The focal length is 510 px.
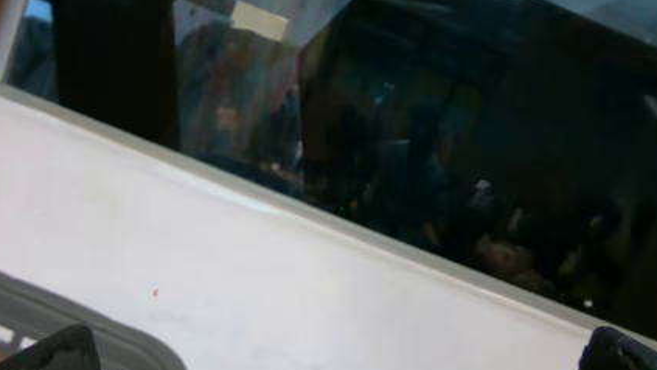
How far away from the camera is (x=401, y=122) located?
0.774 meters

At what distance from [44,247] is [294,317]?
41.0 cm

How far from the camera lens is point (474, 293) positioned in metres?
0.779

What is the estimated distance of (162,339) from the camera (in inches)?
31.83

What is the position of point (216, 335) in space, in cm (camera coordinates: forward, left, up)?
(80.5, 17.7, -23.7)

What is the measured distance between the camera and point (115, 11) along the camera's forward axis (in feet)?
2.531

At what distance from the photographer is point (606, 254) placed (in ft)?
2.589

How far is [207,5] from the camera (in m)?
0.764

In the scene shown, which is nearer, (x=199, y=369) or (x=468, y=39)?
(x=468, y=39)

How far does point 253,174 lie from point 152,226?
0.575ft

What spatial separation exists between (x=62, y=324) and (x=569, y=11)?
766 mm

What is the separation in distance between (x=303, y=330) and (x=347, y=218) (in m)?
0.188

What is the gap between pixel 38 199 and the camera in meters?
0.791

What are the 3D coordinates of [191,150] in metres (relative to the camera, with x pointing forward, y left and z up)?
(0.799, 0.215, 0.055)

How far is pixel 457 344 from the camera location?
0.789 meters

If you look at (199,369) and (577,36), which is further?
(199,369)

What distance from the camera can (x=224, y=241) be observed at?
78.6 centimetres

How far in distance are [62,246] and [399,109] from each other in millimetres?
570

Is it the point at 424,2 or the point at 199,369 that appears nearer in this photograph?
the point at 424,2

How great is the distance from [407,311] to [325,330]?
13.2 centimetres

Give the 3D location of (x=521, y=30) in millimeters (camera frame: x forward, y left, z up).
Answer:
(746, -289, 232)
